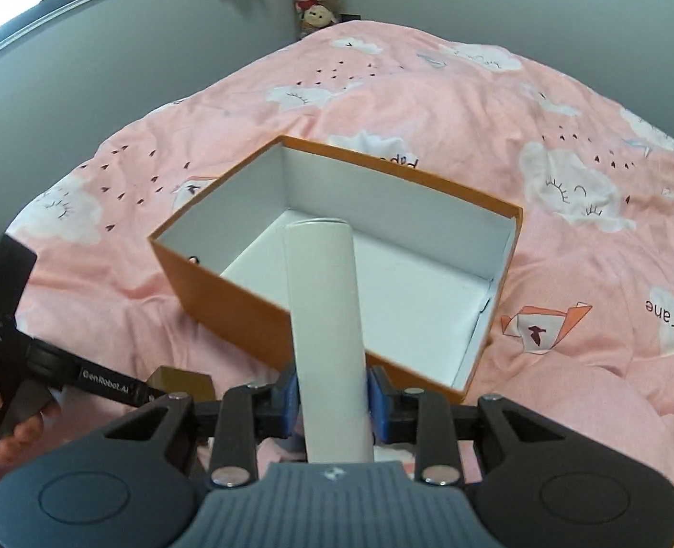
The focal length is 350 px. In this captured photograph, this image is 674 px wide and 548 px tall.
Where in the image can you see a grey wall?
(127, 55)

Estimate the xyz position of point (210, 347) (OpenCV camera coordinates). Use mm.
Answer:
(-135, 77, 359)

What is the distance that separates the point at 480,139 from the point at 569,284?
25.5cm

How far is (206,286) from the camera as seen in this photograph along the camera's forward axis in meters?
0.291

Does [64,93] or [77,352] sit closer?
[77,352]

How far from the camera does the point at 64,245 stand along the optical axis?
0.355m

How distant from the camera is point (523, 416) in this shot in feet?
0.241

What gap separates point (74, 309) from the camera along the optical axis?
11.84 inches

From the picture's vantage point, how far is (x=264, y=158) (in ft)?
1.352

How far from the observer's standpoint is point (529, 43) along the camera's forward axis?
1337 mm

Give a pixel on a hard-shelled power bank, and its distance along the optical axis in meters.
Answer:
(325, 328), 0.125 meters

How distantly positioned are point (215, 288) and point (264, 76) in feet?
2.260

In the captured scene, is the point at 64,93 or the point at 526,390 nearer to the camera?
the point at 526,390

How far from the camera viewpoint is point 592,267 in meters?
0.344

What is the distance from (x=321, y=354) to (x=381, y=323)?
10.16 inches

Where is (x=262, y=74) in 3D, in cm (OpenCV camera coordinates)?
(-18.3, -48.9, 76.9)

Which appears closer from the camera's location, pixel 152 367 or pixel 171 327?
pixel 152 367

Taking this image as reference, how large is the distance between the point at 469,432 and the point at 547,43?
1971 millimetres

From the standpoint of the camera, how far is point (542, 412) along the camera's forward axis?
21.2 centimetres
